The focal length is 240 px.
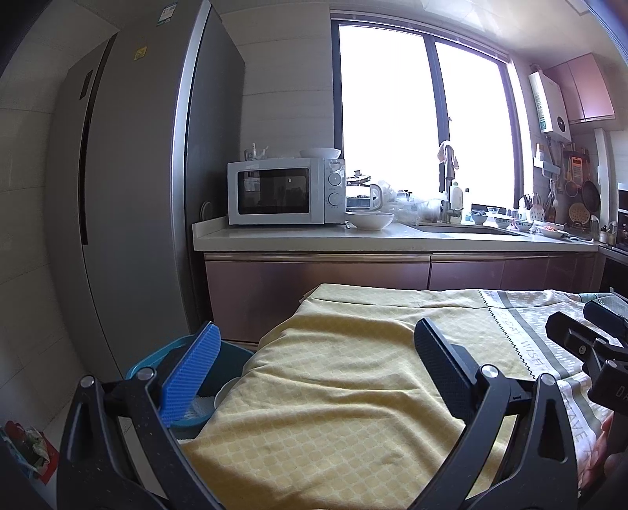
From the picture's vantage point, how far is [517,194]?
129.0cm

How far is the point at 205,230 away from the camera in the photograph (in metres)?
0.75

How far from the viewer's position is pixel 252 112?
1.10 meters

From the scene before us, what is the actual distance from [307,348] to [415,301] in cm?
24.8

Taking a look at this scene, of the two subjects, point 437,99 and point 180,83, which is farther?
point 437,99

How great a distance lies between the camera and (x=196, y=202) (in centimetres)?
72.3

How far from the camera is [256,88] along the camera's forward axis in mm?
1069

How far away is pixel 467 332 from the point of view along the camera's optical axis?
32.0 cm

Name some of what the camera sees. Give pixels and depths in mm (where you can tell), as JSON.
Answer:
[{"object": "white bowl", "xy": [369, 220], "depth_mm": 820}, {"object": "grey fridge", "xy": [130, 196], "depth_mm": 569}, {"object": "yellow tablecloth", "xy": [334, 392], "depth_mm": 222}, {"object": "red bag", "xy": [28, 449]}, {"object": "sink", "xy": [471, 230]}, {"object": "counter", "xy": [353, 237], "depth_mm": 687}]

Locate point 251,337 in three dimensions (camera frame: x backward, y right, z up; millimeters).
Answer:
(-764, -220, -282)

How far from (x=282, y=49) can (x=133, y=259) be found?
1.31m

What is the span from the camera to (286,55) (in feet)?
3.35

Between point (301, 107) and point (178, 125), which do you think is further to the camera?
point (301, 107)

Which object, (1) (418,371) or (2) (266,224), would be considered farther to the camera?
(2) (266,224)

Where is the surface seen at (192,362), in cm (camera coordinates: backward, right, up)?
(-7.9, -4.9, -4.3)

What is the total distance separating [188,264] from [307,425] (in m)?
0.65

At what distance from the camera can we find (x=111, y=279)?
2.057ft

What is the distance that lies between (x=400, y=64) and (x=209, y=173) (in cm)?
134.5
